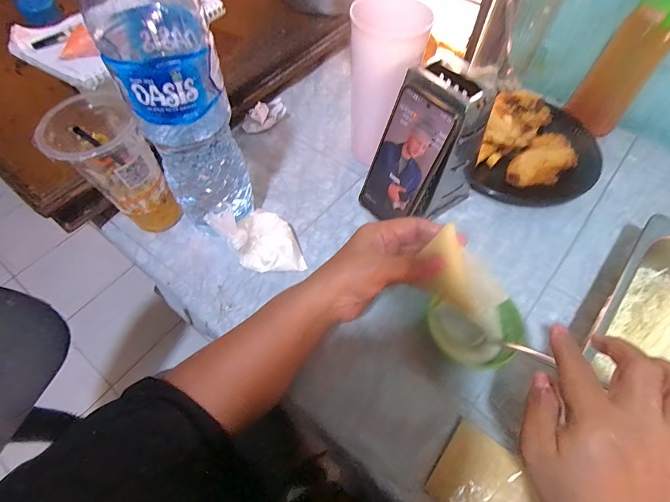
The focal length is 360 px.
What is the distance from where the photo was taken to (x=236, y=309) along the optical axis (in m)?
0.42

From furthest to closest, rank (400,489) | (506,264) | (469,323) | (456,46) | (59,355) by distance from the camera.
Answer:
1. (456,46)
2. (59,355)
3. (506,264)
4. (469,323)
5. (400,489)

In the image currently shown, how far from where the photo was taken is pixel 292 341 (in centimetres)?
32.3

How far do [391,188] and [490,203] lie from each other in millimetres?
154

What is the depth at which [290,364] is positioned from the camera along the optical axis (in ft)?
1.09

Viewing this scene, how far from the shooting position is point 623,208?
48.3 cm

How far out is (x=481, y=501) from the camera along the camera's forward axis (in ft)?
1.00

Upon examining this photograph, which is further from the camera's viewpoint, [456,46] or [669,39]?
[456,46]

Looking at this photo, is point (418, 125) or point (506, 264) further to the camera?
point (506, 264)

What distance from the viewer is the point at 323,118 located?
1.917ft

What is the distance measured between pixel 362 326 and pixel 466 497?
0.18 metres

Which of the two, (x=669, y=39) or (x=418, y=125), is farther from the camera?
(x=669, y=39)

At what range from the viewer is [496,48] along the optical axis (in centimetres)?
61.5

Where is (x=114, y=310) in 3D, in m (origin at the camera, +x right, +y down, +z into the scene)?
(-0.832, 0.223, 1.362)

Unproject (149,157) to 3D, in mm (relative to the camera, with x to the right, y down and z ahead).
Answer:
(-205, -103, 398)

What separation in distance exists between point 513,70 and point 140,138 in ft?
1.84

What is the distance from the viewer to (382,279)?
11.76 inches

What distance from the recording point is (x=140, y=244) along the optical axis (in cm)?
46.6

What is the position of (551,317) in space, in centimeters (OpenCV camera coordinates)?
(24.4, 7.5, 40.6)

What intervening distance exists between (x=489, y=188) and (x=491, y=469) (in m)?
0.35

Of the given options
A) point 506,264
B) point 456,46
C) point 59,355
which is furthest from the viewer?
point 456,46

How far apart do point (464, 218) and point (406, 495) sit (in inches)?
12.70

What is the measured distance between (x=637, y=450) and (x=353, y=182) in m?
0.40
